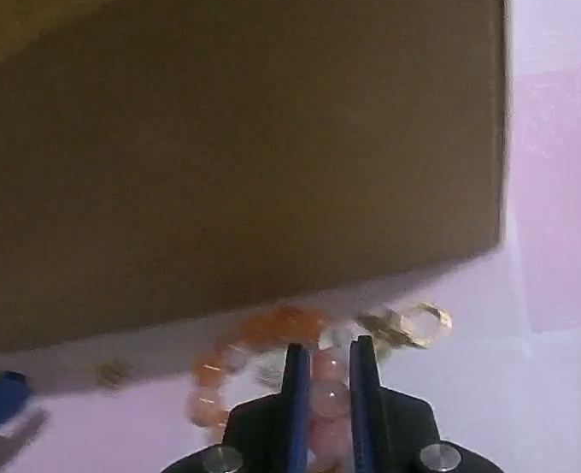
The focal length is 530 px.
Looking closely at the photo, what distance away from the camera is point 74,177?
0.099m

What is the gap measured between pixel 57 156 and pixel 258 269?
6.4cm

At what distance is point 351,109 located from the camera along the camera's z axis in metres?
0.092

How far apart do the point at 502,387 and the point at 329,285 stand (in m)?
0.057

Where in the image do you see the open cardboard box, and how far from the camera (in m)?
(203, 137), 0.095 m

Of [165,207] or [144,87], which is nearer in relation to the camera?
[144,87]

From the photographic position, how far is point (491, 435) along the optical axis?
0.120 meters

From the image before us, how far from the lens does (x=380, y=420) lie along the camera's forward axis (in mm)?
89

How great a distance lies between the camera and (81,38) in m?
0.071

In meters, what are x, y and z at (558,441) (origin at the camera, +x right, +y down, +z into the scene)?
(0.066, 0.052, 0.112)

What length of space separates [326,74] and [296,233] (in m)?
0.050

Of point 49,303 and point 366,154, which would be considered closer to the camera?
point 366,154

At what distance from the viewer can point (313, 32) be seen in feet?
0.252

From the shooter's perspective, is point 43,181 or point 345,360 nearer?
point 43,181

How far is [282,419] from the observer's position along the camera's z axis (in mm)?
92

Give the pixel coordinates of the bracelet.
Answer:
(237, 350)

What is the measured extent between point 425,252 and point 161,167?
0.253ft

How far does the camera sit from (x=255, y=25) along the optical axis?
2.94 inches

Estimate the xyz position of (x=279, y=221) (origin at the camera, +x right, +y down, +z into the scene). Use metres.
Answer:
(-0.002, -0.003, 0.122)

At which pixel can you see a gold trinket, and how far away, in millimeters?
(407, 324), 143 millimeters
